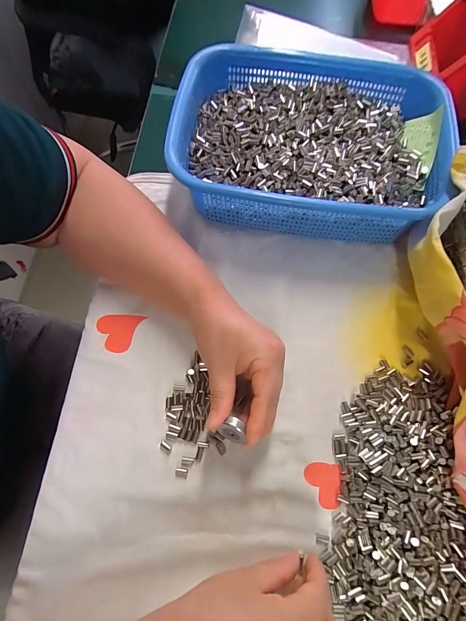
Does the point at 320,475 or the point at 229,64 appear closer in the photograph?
the point at 320,475

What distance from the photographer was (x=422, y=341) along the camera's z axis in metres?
0.301

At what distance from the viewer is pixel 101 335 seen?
1.019 feet

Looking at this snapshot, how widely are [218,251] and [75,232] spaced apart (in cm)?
14.0

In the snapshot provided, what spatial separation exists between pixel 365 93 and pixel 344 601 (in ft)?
1.697

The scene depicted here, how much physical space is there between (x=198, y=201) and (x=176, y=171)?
0.042m

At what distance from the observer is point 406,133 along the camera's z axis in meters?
0.361

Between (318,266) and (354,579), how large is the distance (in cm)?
29.4

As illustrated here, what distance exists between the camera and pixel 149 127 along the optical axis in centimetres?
52.0

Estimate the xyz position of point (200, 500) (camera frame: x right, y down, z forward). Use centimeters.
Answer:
(-2.8, 16.9, 24.3)

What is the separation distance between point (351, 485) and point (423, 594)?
93mm

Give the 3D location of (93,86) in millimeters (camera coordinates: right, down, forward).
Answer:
(-421, -664, 1055)

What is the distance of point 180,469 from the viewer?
25.3 centimetres

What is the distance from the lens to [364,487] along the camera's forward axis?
9.38 inches

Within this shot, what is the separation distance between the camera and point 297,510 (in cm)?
23.7

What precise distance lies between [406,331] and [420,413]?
8.6cm

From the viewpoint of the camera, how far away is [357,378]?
0.944 ft

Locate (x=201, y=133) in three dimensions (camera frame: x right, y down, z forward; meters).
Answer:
(-0.033, -0.185, 0.361)

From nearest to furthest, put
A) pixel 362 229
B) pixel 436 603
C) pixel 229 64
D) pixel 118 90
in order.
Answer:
pixel 436 603, pixel 362 229, pixel 229 64, pixel 118 90

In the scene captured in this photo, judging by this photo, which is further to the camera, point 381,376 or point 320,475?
point 381,376

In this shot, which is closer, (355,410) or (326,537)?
(326,537)

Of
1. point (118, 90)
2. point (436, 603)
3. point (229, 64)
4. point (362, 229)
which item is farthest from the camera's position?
point (118, 90)

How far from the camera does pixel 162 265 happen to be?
282 millimetres
